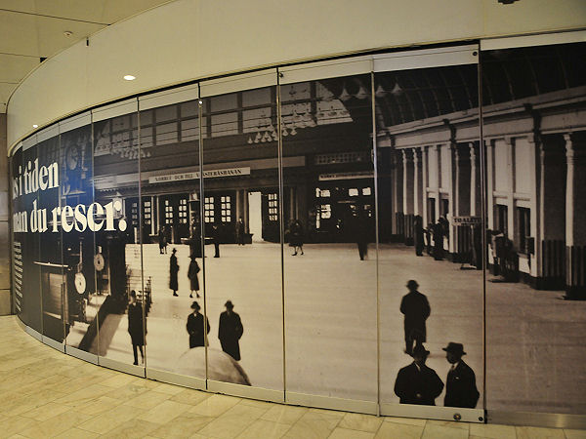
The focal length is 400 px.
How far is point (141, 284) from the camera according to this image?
486 cm

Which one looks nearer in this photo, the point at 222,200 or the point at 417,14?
the point at 417,14

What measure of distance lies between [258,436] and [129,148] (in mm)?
3559

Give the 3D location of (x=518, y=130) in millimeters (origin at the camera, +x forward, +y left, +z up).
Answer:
(3506, -1967, 781)

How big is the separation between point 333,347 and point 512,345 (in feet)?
5.17

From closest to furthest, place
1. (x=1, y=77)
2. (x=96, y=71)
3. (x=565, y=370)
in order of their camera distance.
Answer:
(x=565, y=370) < (x=96, y=71) < (x=1, y=77)

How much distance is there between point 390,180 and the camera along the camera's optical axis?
3742 millimetres

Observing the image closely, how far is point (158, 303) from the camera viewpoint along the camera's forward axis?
15.4 ft

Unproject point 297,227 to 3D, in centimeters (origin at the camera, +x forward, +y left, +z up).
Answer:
(399, -4, -8)

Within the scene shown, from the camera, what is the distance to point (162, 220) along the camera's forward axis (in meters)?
4.70

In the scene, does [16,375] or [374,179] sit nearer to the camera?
[374,179]

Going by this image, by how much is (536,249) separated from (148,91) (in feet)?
14.4

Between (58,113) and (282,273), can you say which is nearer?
(282,273)

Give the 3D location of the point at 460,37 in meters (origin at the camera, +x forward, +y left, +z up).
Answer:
(3.59, -1.50, 1.63)

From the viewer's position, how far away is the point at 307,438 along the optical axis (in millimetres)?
3373

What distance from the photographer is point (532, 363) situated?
348cm

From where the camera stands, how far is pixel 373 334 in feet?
12.3

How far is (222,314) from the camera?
169 inches

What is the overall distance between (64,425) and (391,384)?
122 inches

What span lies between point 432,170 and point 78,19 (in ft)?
14.9

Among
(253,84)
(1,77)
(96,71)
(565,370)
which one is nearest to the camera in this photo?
(565,370)

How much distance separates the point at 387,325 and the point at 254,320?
52.7 inches

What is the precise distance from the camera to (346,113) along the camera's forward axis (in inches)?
151
